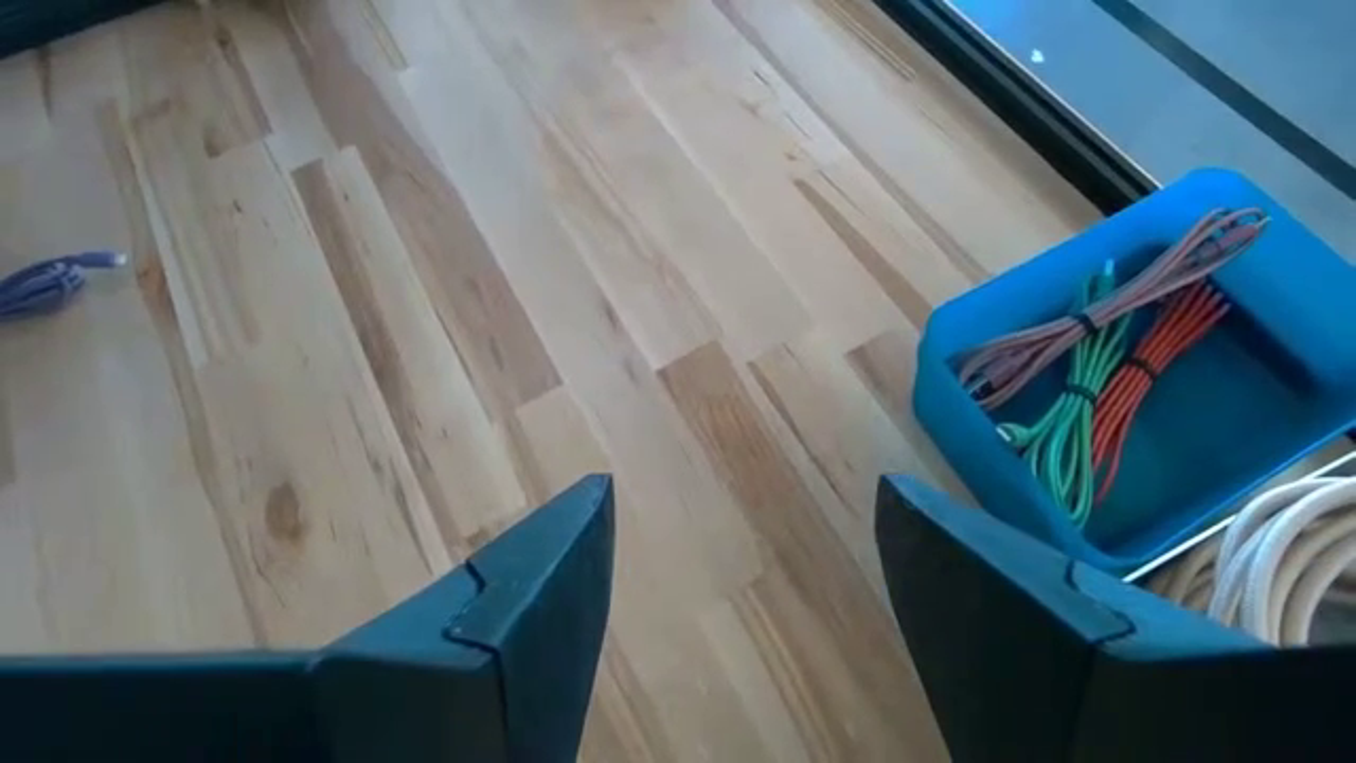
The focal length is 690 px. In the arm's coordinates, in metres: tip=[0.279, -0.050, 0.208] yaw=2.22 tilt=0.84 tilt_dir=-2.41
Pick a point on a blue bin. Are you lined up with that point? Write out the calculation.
Blue bin: pixel (1251, 401)
Spot straight below the gripper: (760, 654)
Gap right in the image ≈ 0.251 m
Gap up in the image ≈ 0.116 m
Image right, in the arm's axes = (cos(yaw), sin(yaw)) = (cos(2.22), sin(2.22)) = (-0.605, 0.797)
Image up, in the arm's axes = (-sin(yaw), cos(yaw)) = (-0.797, -0.605)
Move = gap right × image right + gap up × image up = 0.251 × (-0.605, 0.797) + 0.116 × (-0.797, -0.605) = (-0.244, 0.130) m
New position = tip + move = (0.279, -0.050) + (-0.244, 0.130) = (0.035, 0.080) m
Length of the move = √((-0.244)² + 0.130²) = 0.276 m
Lined up (within 0.02 m)? 0.276 ≥ 0.02, so no
